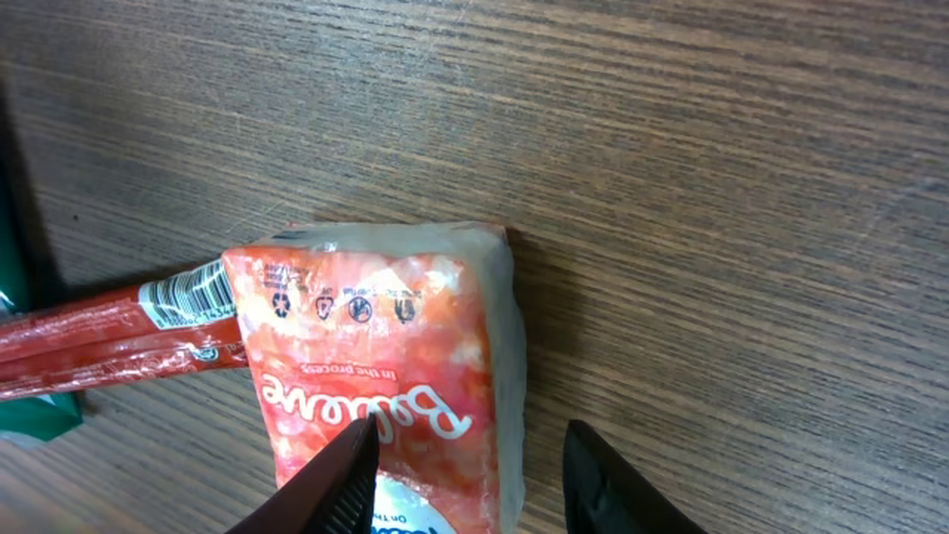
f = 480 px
> how much sideways and how much vertical for the gripper to target the orange-red snack packet seen at (380,318)
Round it.
Left by 1 centimetre; up by 3 centimetres
